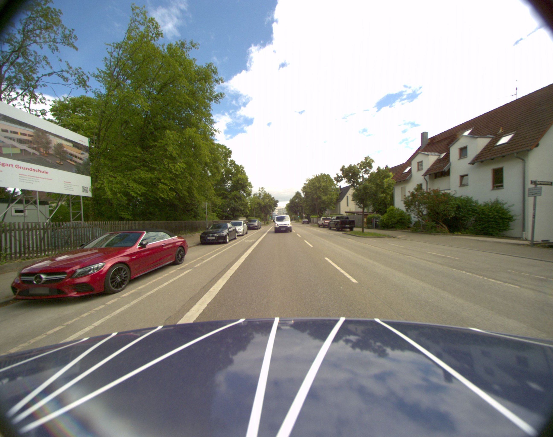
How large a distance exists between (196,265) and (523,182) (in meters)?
21.1

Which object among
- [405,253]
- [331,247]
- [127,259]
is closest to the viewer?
[127,259]

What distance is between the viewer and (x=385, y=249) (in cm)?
1003

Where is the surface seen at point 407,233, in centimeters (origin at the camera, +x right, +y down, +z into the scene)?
(1160, 116, 1729)

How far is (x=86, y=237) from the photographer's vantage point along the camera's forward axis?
8.32 metres

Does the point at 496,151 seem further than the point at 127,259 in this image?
Yes

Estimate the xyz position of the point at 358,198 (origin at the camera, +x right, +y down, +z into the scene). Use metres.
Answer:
(7.31, -1.98, 17.54)

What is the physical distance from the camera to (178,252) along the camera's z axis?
7116 millimetres

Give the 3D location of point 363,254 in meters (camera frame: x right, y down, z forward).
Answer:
(3.84, 1.52, 8.65)

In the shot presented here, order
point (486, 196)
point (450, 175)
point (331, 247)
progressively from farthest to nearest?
point (450, 175), point (486, 196), point (331, 247)

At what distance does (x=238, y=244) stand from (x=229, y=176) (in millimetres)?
26803

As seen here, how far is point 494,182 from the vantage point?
586 inches

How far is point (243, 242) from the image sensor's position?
14.5 meters

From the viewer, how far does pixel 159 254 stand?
605cm

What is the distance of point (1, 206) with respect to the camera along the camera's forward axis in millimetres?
9112

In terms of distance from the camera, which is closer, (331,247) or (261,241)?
(331,247)

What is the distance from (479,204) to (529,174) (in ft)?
9.88

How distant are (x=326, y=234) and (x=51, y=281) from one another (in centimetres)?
1840

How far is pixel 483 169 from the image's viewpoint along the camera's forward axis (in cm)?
1547

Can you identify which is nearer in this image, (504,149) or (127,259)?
(127,259)

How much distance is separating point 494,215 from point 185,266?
64.1ft

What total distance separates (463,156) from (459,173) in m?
1.44

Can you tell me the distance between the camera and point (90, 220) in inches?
561
